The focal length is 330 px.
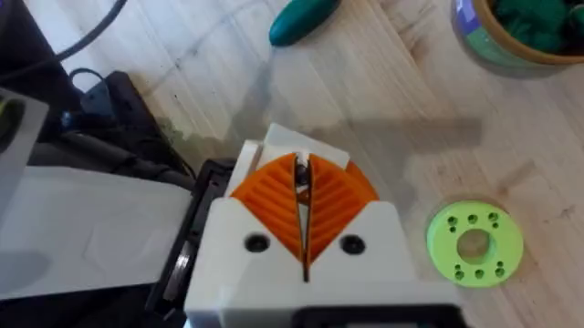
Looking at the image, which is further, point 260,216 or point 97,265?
point 97,265

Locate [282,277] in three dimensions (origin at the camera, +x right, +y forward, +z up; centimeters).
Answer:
(-0.4, 10.3, -3.7)

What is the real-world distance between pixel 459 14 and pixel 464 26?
0.015m

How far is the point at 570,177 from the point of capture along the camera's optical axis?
33.3cm

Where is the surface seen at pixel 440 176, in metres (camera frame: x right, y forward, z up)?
(0.153, 0.355, -0.018)

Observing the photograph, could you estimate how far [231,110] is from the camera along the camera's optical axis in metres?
0.389

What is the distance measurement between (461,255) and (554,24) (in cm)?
23.1

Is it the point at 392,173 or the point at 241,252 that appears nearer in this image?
the point at 241,252

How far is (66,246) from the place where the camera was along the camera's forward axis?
162 mm

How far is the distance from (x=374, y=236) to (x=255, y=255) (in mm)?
42

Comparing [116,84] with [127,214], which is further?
[116,84]

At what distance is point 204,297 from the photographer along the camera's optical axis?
9.8 centimetres

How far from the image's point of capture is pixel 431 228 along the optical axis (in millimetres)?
356

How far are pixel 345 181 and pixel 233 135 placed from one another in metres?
0.264

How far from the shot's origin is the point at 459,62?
0.342m

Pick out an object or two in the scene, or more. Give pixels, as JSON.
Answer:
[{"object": "bucket", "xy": [524, 41]}]

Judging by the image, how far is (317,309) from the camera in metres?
0.090

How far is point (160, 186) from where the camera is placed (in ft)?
0.662
